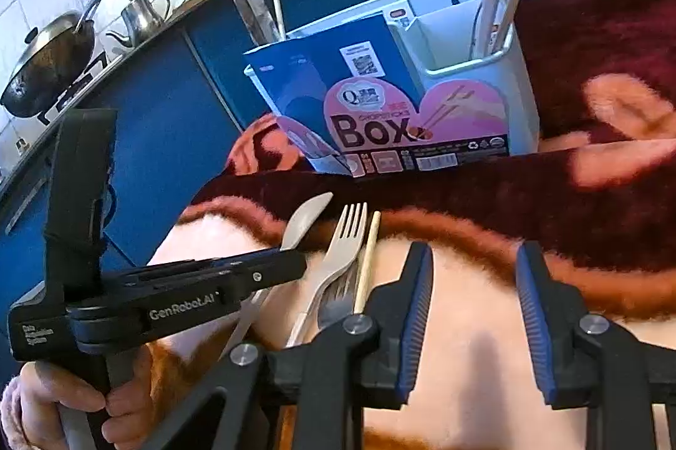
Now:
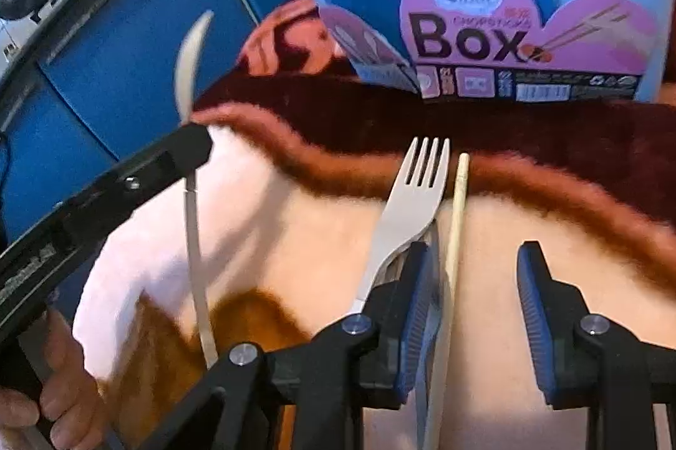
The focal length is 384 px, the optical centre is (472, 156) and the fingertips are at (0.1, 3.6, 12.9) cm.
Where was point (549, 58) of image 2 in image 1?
[431, 134]
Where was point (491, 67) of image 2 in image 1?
[393, 148]
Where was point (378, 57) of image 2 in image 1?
[320, 151]
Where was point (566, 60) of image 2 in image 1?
[443, 134]
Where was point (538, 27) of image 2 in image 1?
[415, 113]
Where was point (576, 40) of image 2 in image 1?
[444, 118]
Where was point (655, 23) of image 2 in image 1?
[497, 93]
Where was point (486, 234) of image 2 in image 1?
[389, 263]
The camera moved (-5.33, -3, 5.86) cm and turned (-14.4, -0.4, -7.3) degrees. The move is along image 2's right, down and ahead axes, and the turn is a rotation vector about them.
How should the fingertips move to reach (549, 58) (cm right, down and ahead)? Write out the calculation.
Same point in image 1: (431, 134)
Lens distortion: small
With the camera's turn undone = (431, 134) rotated by (14.4, 0.4, 7.3) degrees = (441, 29)
Parallax in x = 441 − 549 = -108 px
Pixels from centre = 441 − 472 = -31 px
Depth = (focal length × move right − pixels from centre × move ahead) / parallax = (384 × (-5.33) − (-31) × 5.86) / (-108) = (-2046.72 − (-181.66)) / (-108) = -1865.06 / (-108) = 17.3 cm
Right of the camera ≈ 3.6 cm
Down from the camera ≈ -4.6 cm
From the fingertips = (right, down, depth) − fingertips = (3.6, -4.6, 17.3) − (0.1, 3.6, 12.9) = (3.5, -8.2, 4.4) cm
Between the fingers? no
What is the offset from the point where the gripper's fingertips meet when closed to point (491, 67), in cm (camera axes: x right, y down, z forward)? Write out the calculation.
Same point in image 1: (393, 148)
Lens distortion: small
With the camera's turn undone = (393, 148) rotated by (14.4, 0.4, 7.3) degrees = (401, 39)
Parallax in x = 401 − 491 = -90 px
Pixels from centre = 401 − 472 = -71 px
Depth = (focal length × move right − pixels from centre × move ahead) / parallax = (384 × (-5.33) − (-71) × 5.86) / (-90) = (-2046.72 − (-416.06)) / (-90) = -1630.66 / (-90) = 18.1 cm
Right of the camera = (x − centre x) × depth / focal length = (491 − 472) × 18.1 / 384 = 0.9 cm
Down from the camera = (y − centre y) × depth / focal length = (67 − 156) × 18.1 / 384 = -4.2 cm
From the fingertips = (right, down, depth) − fingertips = (0.9, -4.2, 18.1) − (0.1, 3.6, 12.9) = (0.8, -7.8, 5.2) cm
Between the fingers? no
